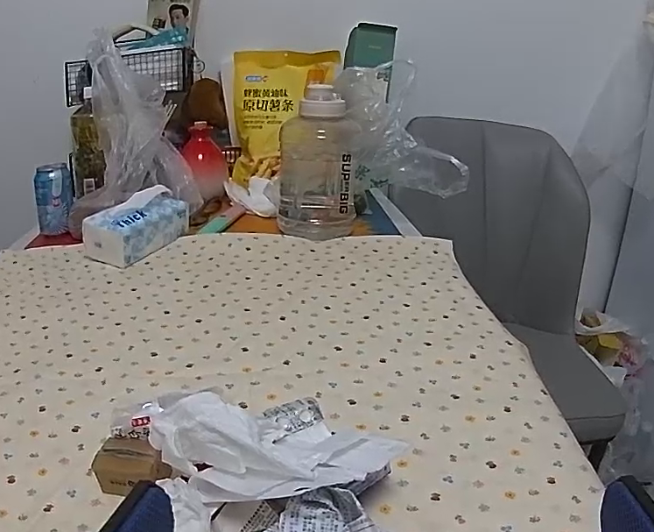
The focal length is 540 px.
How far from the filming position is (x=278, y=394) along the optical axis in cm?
43.8

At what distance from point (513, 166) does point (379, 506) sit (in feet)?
3.356

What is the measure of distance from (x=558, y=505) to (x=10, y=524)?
380mm

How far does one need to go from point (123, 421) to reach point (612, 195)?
1.380 m

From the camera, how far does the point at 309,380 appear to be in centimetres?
46.2

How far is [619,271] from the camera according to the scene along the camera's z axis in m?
1.376

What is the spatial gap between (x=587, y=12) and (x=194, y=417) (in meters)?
1.339

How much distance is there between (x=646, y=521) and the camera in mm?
79

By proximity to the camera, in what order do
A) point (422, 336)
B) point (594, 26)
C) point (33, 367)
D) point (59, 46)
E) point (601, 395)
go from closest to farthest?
point (33, 367)
point (422, 336)
point (601, 395)
point (59, 46)
point (594, 26)

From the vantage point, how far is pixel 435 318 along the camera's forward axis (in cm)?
58.0

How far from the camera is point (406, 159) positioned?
0.833 meters

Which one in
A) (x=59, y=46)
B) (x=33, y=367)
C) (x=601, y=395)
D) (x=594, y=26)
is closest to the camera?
(x=33, y=367)

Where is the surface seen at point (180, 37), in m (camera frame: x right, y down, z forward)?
(-0.302, -0.467, 0.998)

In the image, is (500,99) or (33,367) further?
(500,99)

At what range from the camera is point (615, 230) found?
1.365 m

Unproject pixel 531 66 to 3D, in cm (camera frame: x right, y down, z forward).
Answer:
(48.6, -50.4, 119.3)

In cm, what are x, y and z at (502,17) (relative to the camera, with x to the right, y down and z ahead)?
(40.1, -60.7, 114.7)

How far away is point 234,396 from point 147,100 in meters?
0.613

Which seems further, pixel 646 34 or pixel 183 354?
pixel 646 34

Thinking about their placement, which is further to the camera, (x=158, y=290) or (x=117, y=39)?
(x=117, y=39)

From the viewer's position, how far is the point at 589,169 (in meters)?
1.280

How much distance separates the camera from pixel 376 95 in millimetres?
828

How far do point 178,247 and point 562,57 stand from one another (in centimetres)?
103.1
